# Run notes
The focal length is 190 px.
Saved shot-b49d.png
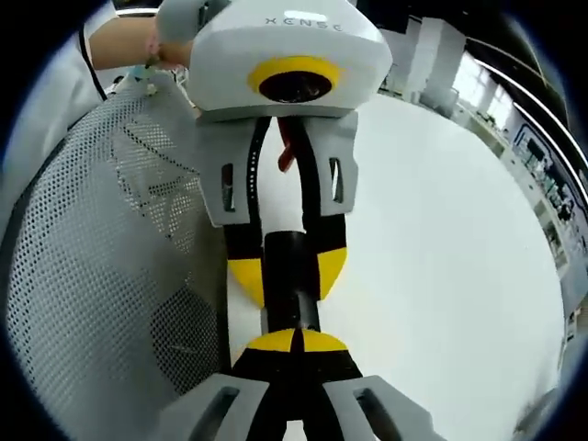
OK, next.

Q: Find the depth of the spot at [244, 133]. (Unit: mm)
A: 87
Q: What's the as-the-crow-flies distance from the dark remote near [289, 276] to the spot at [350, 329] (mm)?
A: 67
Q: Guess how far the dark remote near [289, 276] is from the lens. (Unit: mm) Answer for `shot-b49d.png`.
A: 146
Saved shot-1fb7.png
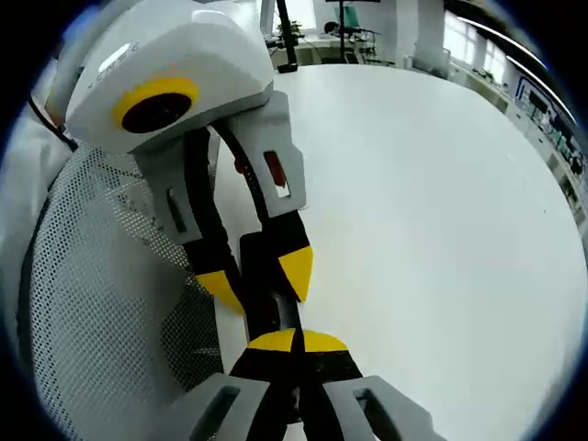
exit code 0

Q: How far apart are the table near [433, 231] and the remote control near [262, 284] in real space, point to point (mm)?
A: 167
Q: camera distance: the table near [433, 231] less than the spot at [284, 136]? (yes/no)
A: No
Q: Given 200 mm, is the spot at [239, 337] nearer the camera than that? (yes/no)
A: Yes
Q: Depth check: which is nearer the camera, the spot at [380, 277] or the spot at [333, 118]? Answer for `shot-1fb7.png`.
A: spot at [380, 277]
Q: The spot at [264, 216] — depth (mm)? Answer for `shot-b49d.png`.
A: 194
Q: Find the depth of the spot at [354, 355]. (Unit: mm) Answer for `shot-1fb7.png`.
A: 121
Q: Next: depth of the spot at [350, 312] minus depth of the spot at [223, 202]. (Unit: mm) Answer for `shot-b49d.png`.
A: 44
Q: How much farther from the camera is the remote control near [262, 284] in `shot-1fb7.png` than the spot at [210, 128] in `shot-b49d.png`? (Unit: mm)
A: 62
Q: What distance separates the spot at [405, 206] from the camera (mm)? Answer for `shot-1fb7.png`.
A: 173
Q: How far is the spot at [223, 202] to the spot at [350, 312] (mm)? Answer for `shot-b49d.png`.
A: 128
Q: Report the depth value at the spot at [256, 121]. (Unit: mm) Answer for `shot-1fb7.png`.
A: 76
